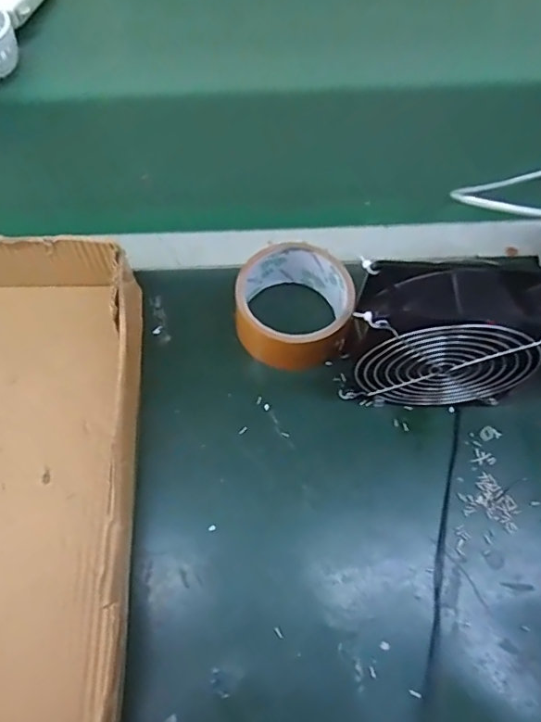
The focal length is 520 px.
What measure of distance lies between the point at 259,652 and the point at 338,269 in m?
0.28

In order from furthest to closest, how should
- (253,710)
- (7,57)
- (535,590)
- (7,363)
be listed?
(7,57), (7,363), (535,590), (253,710)

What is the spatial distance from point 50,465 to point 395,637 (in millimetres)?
272

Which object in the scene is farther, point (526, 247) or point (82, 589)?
point (526, 247)

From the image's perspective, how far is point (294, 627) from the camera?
338mm

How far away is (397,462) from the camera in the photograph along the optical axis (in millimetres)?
393

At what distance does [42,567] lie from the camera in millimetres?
343

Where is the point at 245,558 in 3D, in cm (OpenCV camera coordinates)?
(-1.8, 14.0, 35.6)

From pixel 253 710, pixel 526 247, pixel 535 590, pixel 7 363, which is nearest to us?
pixel 253 710

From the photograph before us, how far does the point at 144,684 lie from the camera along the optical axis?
1.026 ft

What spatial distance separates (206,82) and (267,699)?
0.59 meters

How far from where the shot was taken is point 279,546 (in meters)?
0.36

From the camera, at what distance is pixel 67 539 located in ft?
1.15

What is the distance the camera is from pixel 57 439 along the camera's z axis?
38.3 cm

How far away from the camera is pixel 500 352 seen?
0.34m

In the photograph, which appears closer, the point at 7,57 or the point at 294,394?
the point at 294,394

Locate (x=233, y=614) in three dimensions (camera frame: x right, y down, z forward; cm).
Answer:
(-2.5, 17.3, 34.0)

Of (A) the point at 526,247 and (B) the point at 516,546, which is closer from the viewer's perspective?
(B) the point at 516,546

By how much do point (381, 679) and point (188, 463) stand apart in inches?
7.62

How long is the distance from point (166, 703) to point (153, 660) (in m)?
0.03

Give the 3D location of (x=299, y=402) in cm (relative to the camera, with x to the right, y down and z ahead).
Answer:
(2.2, 3.4, 40.9)

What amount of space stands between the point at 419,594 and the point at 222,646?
13.8 cm

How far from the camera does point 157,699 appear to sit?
31.0 centimetres
